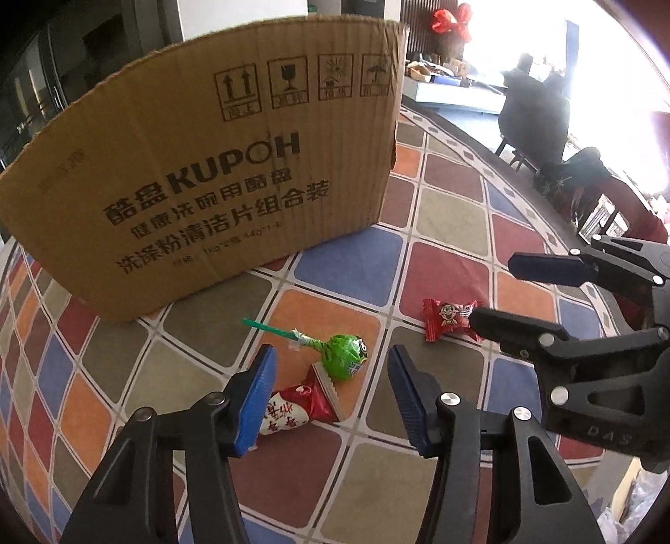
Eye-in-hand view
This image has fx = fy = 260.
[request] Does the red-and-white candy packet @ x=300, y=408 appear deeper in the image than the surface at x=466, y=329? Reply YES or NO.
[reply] NO.
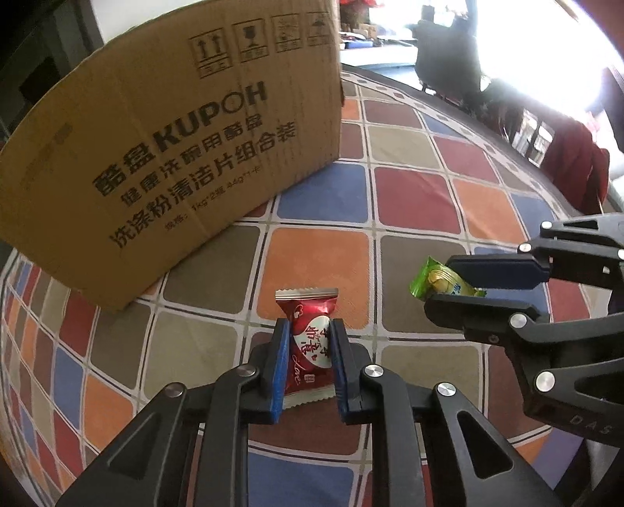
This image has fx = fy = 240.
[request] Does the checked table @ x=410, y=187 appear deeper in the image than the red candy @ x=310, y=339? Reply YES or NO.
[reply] YES.
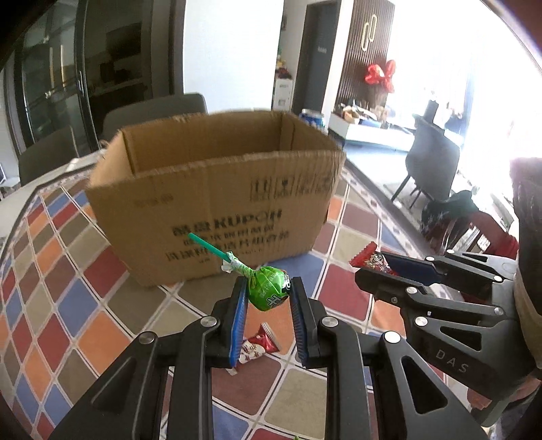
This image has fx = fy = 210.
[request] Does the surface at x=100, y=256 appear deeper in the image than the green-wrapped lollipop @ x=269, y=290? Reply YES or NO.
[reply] YES.
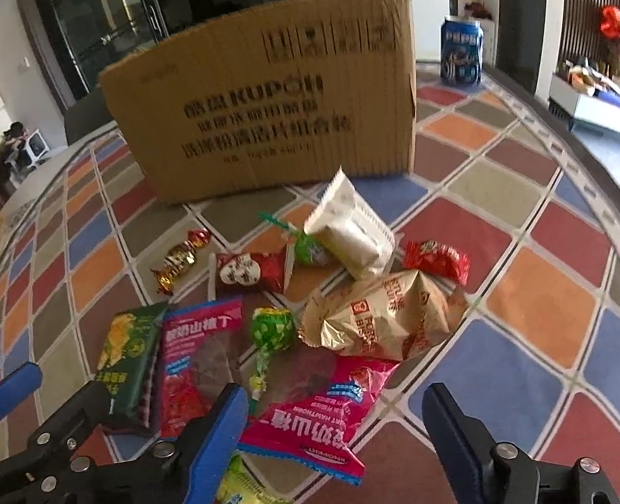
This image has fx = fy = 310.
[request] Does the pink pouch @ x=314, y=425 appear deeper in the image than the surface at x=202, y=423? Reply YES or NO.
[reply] YES.
